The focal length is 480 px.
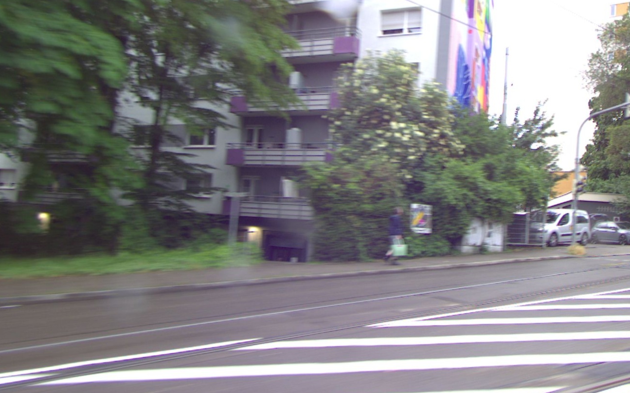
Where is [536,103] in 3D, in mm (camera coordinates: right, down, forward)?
(11666, -4752, 24125)

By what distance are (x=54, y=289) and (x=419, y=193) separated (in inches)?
472

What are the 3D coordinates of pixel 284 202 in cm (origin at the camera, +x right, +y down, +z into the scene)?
(-149, 31, 2491)

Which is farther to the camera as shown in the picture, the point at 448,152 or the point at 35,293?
the point at 448,152

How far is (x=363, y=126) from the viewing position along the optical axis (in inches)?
700

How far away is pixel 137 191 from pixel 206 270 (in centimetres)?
824

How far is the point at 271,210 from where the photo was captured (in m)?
25.3

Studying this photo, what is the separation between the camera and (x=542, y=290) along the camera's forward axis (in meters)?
8.92

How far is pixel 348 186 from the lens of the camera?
15002mm

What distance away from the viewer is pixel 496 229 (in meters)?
19.0

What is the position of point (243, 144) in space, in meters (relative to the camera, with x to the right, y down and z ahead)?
(-3.78, -2.69, 26.40)

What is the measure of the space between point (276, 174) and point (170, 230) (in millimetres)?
7430

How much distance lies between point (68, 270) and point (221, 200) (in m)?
14.9

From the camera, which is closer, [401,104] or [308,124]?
[401,104]

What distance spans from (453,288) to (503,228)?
11.2 meters

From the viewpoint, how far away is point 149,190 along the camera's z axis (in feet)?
62.8

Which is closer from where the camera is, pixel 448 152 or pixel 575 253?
pixel 575 253

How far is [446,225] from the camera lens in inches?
695

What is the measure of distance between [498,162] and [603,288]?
11.7 metres

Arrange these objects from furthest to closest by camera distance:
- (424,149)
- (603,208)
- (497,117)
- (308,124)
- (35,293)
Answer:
(603,208) > (308,124) > (497,117) > (424,149) > (35,293)

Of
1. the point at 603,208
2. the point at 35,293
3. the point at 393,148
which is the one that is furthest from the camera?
the point at 603,208

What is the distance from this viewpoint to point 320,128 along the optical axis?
25483mm

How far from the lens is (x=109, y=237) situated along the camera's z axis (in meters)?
17.4
